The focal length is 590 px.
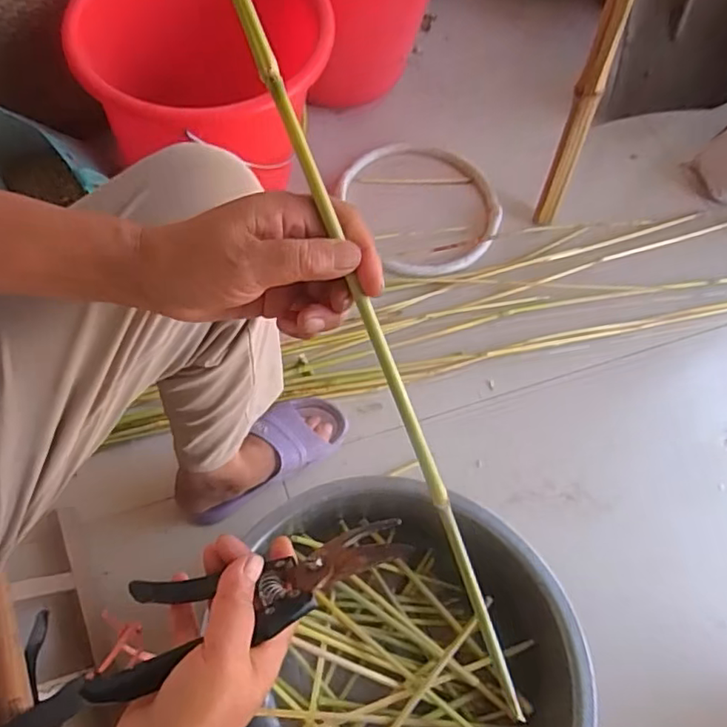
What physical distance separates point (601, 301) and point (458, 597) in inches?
20.53

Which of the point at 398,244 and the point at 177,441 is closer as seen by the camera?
the point at 177,441

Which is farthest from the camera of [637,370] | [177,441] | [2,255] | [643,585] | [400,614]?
[637,370]

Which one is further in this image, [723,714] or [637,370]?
[637,370]

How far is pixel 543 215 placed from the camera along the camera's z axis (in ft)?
3.465

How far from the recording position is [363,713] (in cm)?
62.9

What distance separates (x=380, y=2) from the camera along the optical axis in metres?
0.921

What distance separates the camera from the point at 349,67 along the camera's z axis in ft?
3.404

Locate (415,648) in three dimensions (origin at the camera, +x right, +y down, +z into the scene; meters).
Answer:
(0.054, 0.330, 0.680)

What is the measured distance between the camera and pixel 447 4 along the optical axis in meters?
1.278

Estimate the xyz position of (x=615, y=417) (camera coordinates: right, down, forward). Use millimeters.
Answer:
(351, 86, 940)

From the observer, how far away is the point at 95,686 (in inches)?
10.91

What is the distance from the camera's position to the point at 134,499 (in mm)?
746

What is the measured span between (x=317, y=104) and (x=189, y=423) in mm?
716

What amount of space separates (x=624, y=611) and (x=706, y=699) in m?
0.124

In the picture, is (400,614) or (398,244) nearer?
(400,614)

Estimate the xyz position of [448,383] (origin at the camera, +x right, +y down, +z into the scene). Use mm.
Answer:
(111, 35, 889)

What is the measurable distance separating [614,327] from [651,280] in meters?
0.113

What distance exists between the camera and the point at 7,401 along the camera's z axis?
0.358 metres

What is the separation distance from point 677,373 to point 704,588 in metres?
0.305

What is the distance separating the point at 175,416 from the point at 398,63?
798 mm

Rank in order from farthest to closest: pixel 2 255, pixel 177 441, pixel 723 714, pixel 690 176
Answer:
pixel 690 176 → pixel 723 714 → pixel 177 441 → pixel 2 255

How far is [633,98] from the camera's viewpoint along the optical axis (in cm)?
119.0
